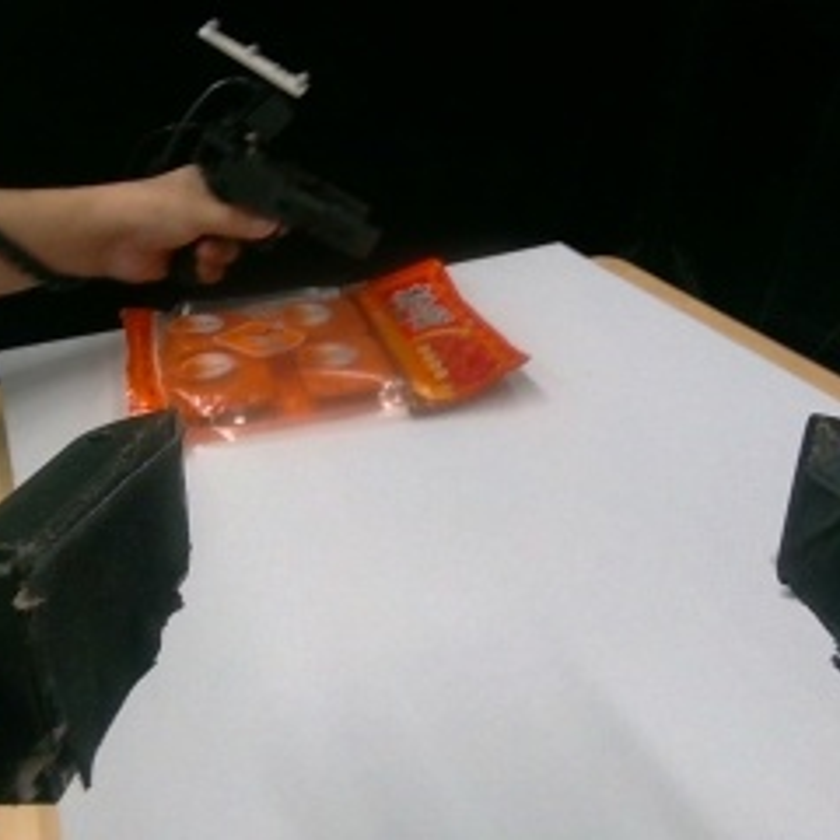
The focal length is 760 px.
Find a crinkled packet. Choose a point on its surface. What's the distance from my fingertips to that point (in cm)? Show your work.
Where the fingertips would meet: at (468, 463), depth ≈ 11.2 cm
Crinkled packet: at (365, 348), depth ≈ 52.5 cm
Ahead = object depth − fingertip depth = 52.5 − 11.2 = 41.3 cm
Right of the fingertips ≈ -3.8 cm
Down from the fingertips ≈ -5.5 cm
Total distance = √(ahead² + right² + down²) = √(41.3² + (-3.8)² + (-5.5)²) = 41.8 cm
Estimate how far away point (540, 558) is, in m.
0.384
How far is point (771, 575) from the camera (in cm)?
37.4
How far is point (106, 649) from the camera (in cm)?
7.6
